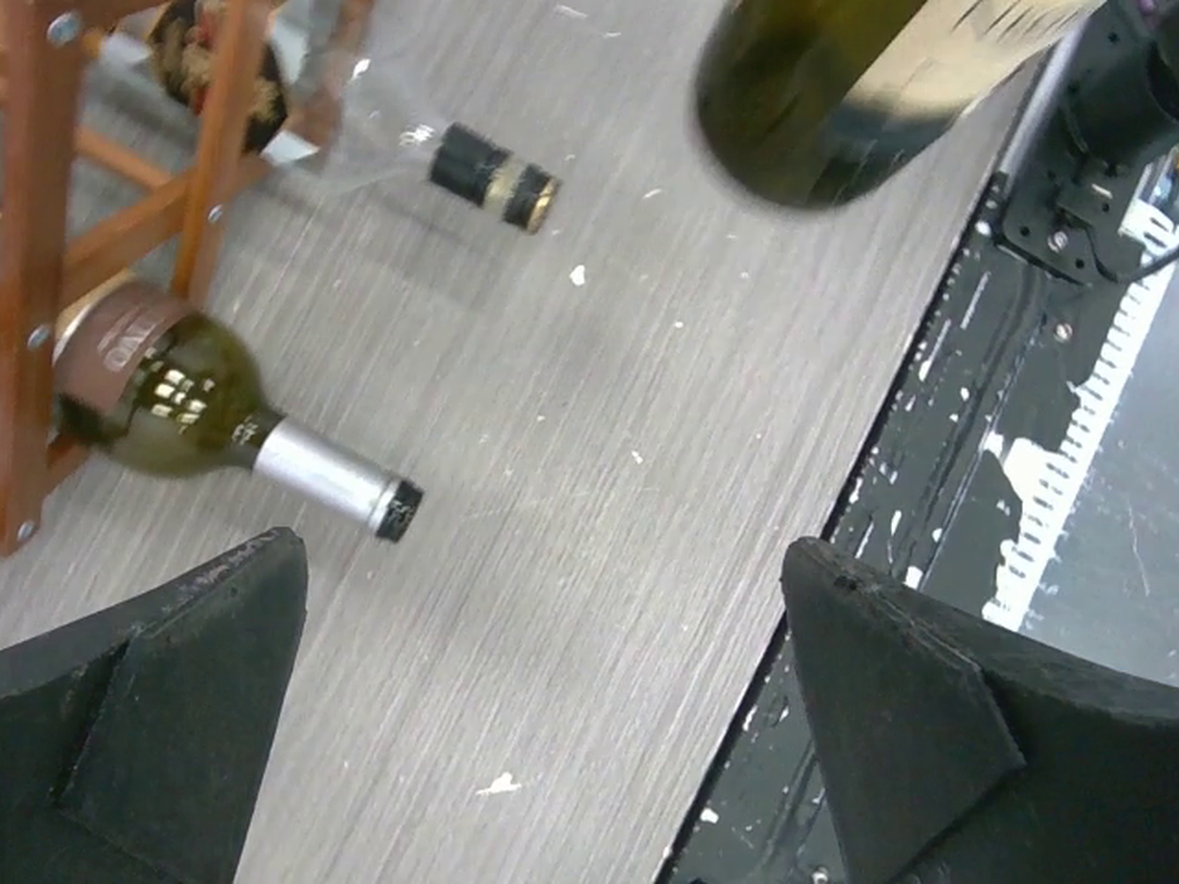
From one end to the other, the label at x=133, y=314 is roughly 0.05 metres.
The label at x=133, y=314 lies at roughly 0.31 metres from the camera.
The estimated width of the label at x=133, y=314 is 0.03 metres.
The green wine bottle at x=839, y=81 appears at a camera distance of 0.19 metres.
